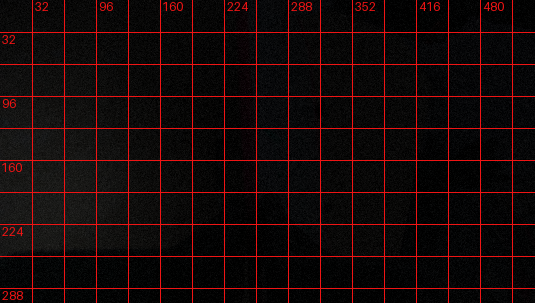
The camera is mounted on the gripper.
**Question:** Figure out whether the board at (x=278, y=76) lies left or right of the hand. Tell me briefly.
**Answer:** Right, I think.

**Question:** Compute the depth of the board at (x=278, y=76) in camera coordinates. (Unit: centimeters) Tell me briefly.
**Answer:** About 20.2 centimeters from the camera.

